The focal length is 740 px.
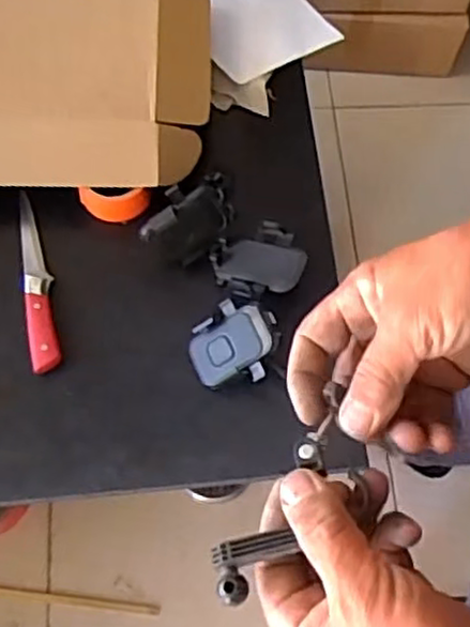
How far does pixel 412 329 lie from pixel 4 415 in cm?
58.2

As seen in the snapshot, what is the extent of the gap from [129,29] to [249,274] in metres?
0.358

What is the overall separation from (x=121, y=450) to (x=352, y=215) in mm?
916

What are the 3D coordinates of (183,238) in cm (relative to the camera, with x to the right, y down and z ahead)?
(-6.1, -9.0, 87.6)

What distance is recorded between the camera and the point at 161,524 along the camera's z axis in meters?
1.243

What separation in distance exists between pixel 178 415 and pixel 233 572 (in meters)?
0.462

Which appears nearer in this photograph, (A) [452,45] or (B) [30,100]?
(B) [30,100]

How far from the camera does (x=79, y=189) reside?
916mm

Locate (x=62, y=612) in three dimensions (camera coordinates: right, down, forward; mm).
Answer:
(-276, 479, 1195)

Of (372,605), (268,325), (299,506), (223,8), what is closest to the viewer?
(372,605)

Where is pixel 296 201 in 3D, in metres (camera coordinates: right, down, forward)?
(0.077, -0.141, 0.929)

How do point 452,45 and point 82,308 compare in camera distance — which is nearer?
point 82,308

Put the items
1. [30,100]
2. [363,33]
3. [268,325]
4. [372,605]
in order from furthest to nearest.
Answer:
1. [363,33]
2. [30,100]
3. [268,325]
4. [372,605]

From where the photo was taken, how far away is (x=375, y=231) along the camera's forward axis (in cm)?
157.8

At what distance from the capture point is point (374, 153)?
1.570 meters

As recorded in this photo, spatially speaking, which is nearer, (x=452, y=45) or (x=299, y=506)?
(x=299, y=506)

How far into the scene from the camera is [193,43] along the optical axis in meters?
0.971

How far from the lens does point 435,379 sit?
0.416m

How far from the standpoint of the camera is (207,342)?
2.762 feet

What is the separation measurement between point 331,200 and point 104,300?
800 mm

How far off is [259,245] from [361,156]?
0.755m

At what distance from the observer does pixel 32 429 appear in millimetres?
817

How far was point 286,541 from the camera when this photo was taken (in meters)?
0.370
